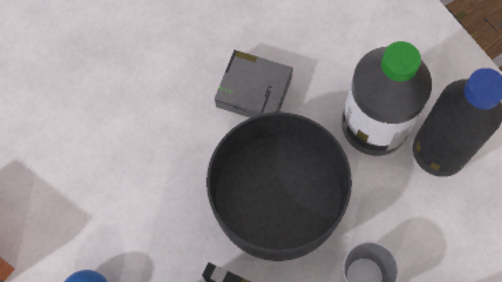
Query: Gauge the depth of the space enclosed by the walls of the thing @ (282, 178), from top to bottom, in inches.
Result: 2
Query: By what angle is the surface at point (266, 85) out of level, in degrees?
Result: 0
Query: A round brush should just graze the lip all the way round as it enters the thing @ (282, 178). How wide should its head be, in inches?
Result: 5
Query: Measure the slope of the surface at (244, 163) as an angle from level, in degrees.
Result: 0
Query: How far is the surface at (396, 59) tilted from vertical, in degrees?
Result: 90
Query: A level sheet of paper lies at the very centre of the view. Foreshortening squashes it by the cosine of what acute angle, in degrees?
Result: 20
